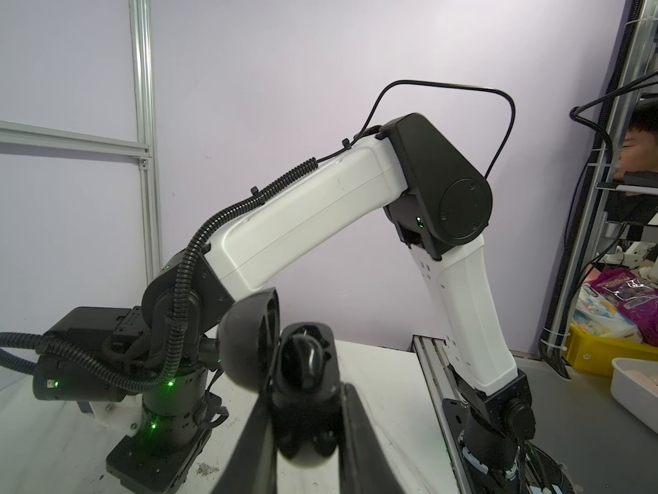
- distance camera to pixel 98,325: 22.3 cm
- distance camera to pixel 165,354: 21.5 cm
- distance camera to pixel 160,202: 72.6 cm
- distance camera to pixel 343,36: 59.8 cm
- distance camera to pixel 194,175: 70.0 cm
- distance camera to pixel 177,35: 62.7 cm
